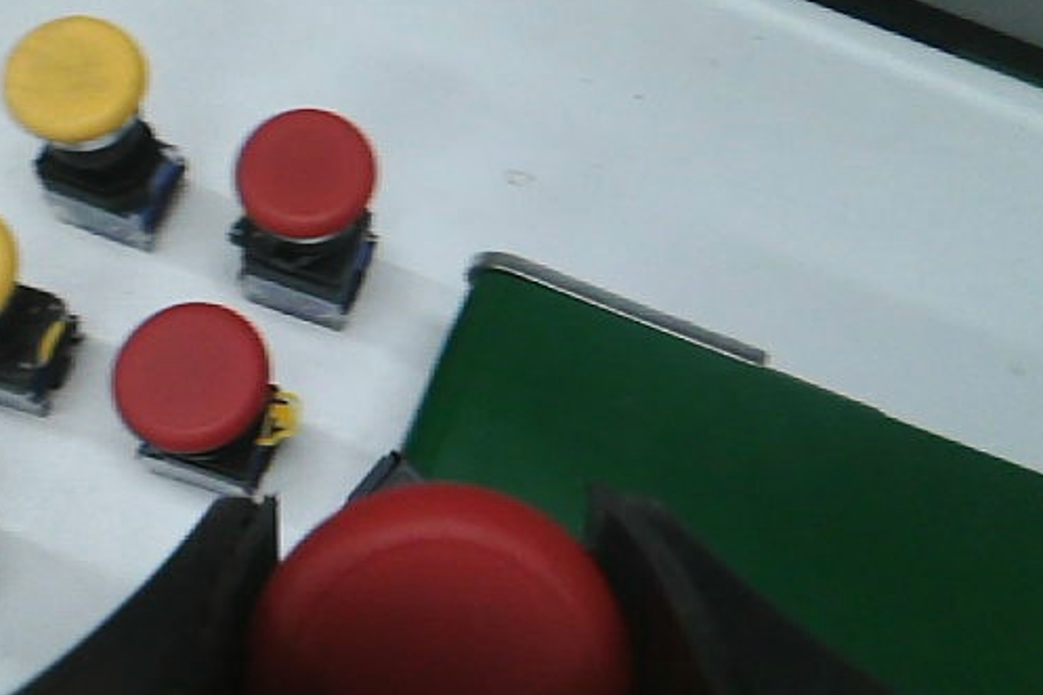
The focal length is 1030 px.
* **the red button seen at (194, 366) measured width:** 3.6 cm
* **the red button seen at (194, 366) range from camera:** 24.9 cm
